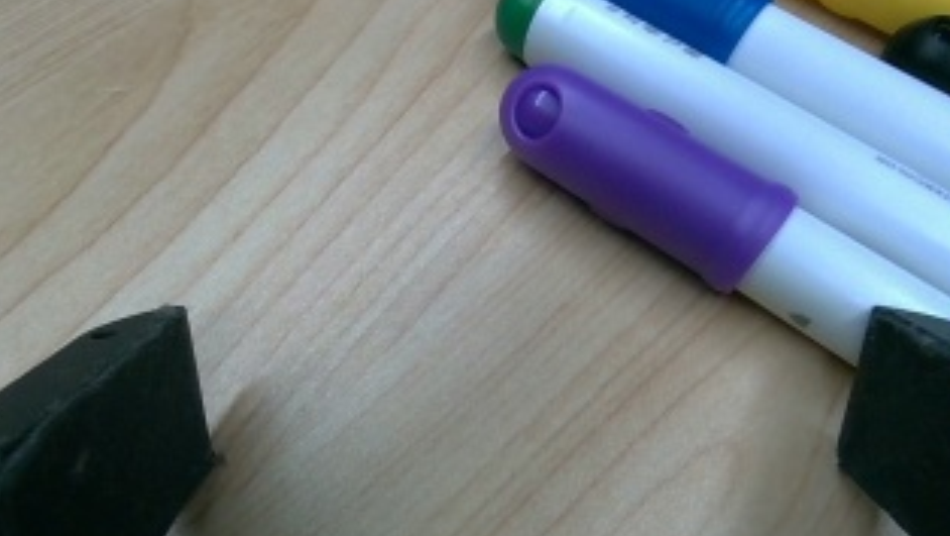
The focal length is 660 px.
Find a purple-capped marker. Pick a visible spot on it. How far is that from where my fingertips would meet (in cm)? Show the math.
Where the fingertips would meet: pixel (533, 363), depth ≈ 11.2 cm
Purple-capped marker: pixel (721, 219), depth ≈ 9.5 cm
Ahead = object depth - fingertip depth = 9.5 - 11.2 = -1.7 cm
Right of the fingertips ≈ 2.6 cm
Down from the fingertips ≈ -2.1 cm
Distance = sqrt(ahead^2 + right^2 + down^2) = sqrt((-1.7)^2 + 2.6^2 + (-2.1)^2) = 3.7 cm
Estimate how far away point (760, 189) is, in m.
0.095
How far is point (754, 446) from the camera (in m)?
0.095
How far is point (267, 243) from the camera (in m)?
0.107
